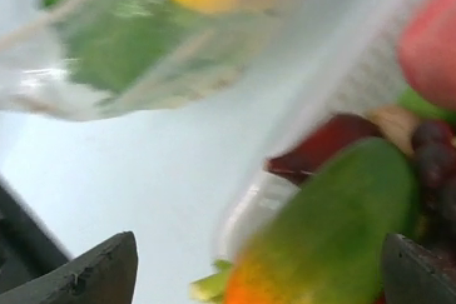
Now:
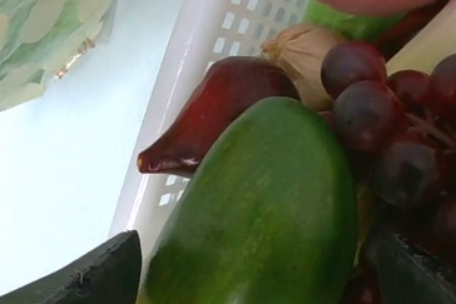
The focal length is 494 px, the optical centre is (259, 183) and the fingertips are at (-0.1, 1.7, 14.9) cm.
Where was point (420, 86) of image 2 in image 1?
out of view
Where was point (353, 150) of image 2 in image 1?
[423, 184]
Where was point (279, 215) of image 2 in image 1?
[371, 206]
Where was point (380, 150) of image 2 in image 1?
[442, 186]
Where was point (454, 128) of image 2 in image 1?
out of view
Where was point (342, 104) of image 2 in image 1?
[422, 152]
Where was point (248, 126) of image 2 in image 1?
[360, 151]
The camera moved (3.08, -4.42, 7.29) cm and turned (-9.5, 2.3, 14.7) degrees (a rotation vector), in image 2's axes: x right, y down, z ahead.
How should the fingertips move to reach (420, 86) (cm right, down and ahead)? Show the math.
Match in image 1: out of view, so can't triangulate
Depth ≈ 14.4 cm
Right of the camera = (x - centre x) × depth / focal length = (420 - 259) × 14.4 / 494 = 4.7 cm
Down from the camera = (y - centre y) × depth / focal length = (86 - 183) × 14.4 / 494 = -2.8 cm
From the fingertips = (right, down, depth) - fingertips = (4.7, -2.8, 14.4) - (-0.1, 1.7, 14.9) = (4.8, -4.5, -0.5) cm
If I closed now, would that point be between the fingertips? no
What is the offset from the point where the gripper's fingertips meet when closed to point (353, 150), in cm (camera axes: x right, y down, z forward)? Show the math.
Match in image 1: (423, 184)
Lens distortion: small
Corrected for the turn = (423, 184) rotated by (9.5, -2.3, -14.7) degrees = (389, 63)
Shift in y = 63 - 150 = -87 px
Pixels from centre = 63 - 183 = -120 px
Depth = (focal length × move down - pixels from centre × move ahead) / shift = (494 × (-4.42) - (-120) × 7.29) / (-87) = (-2183.48 - (-874.8)) / (-87) = -1308.68 / (-87) = 15.0 cm
Right of the camera = (x - centre x) × depth / focal length = (353 - 259) × 15.0 / 494 = 2.9 cm
Down from the camera = (y - centre y) × depth / focal length = (150 - 183) × 15.0 / 494 = -1.0 cm
From the fingertips = (right, down, depth) - fingertips = (2.9, -1.0, 15.0) - (-0.1, 1.7, 14.9) = (3.0, -2.7, 0.1) cm
If I closed now, would that point be between the fingertips? no
